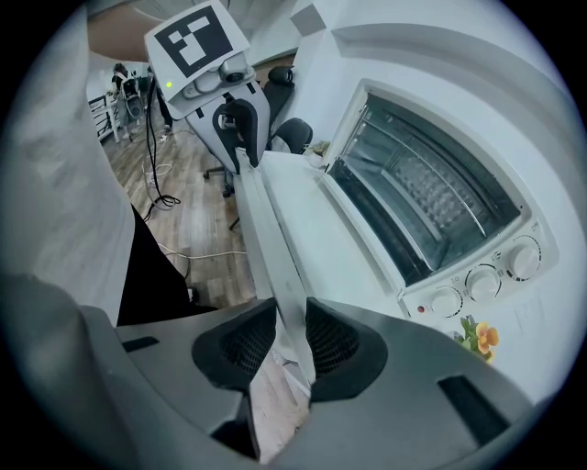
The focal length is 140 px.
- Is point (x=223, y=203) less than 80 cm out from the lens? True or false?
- False
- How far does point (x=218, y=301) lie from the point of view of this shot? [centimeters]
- About 75.5 cm.
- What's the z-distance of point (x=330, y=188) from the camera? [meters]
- Approximately 0.328 m.
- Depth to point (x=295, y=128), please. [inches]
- The camera is 30.5 in from point (x=295, y=128).
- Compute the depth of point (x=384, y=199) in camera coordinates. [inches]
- Roughly 10.6 in from the viewpoint.
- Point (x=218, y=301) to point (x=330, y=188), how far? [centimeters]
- roughly 88.6 cm
